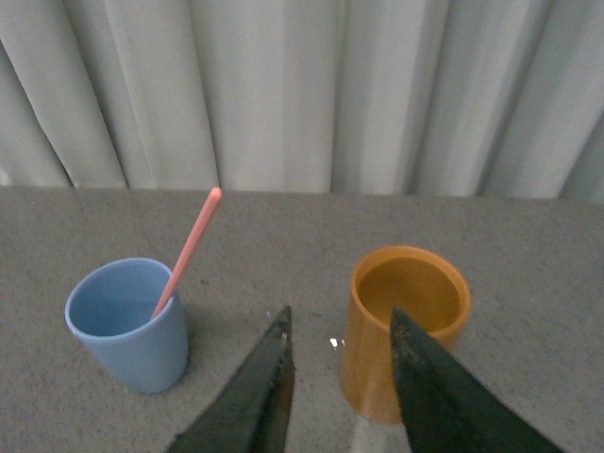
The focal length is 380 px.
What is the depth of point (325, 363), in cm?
35.3
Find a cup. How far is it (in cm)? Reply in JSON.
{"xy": [109, 307], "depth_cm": 31.2}
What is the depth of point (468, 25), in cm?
46.2
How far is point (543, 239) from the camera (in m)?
0.497
